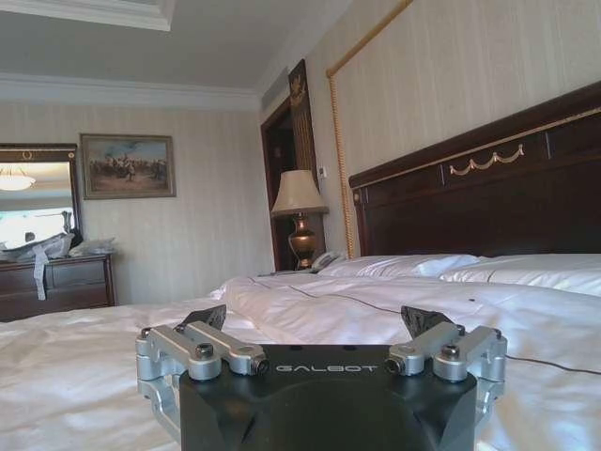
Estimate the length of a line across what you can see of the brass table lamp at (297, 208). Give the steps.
Physical size ~ 61.2 cm
Opposite edges: (282, 173), (315, 247)
Size in the image = sqrt((315 - 282)**2 + (247 - 173)**2) = 81 px
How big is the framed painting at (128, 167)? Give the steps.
Physical size ~ 60.3 cm
Opposite edges: (128, 135), (128, 197)
Size in the image = 197 - 135 = 62 px
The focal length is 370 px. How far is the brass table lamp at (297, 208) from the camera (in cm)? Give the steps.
Distance from the camera = focal length * physical size / size in the image = 370 * 61.2 / 81 = 279.6 cm
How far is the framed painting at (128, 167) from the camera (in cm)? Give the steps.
Distance from the camera = focal length * physical size / size in the image = 370 * 60.3 / 62 = 359.9 cm
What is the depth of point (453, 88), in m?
1.656
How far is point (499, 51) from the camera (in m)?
1.437
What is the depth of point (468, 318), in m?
0.580
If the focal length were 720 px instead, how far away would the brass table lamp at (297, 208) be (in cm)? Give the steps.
Distance from the camera = focal length * physical size / size in the image = 720 * 61.2 / 81 = 544.0 cm
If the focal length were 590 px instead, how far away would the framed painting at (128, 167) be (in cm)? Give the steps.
Distance from the camera = focal length * physical size / size in the image = 590 * 60.3 / 62 = 573.8 cm
